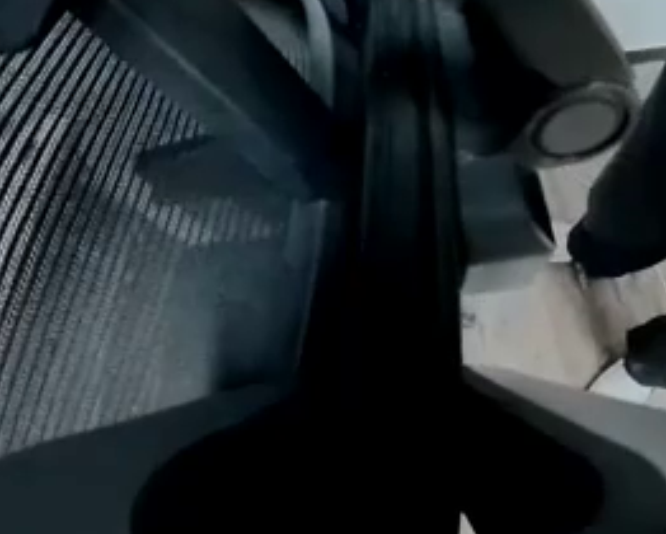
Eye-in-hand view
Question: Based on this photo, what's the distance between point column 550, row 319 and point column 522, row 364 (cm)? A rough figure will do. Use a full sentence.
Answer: The actual distance between point column 550, row 319 and point column 522, row 364 is close to 15 centimeters.

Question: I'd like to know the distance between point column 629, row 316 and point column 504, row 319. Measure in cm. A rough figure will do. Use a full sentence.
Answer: The 3D distance between point column 629, row 316 and point column 504, row 319 comes to 36 centimeters.

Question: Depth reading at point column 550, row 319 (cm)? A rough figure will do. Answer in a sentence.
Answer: The camera's distance to point column 550, row 319 comes out to 93 centimeters.

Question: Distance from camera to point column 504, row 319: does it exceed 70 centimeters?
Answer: yes

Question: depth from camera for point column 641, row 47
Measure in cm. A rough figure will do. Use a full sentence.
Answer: The camera is separated from point column 641, row 47 by 101 centimeters.

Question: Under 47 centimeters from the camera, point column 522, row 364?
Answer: no

